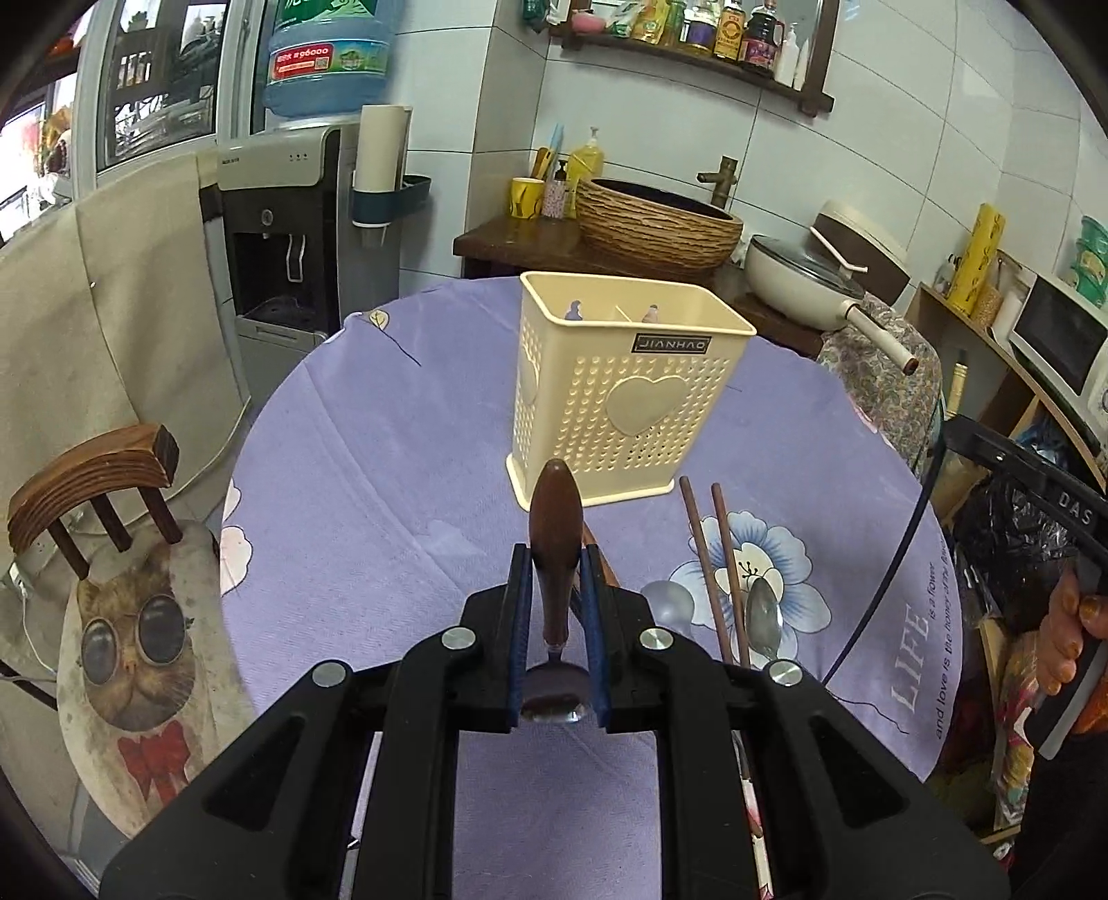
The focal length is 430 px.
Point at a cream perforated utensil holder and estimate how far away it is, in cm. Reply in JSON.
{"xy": [627, 388], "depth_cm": 24.6}
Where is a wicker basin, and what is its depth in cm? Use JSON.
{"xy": [658, 222], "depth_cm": 71.0}
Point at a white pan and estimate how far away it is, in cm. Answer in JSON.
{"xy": [811, 284], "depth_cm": 66.5}
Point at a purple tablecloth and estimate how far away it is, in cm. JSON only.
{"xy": [388, 499], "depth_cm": 29.1}
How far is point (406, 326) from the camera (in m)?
0.463
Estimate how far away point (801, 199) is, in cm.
90.6
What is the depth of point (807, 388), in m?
0.520
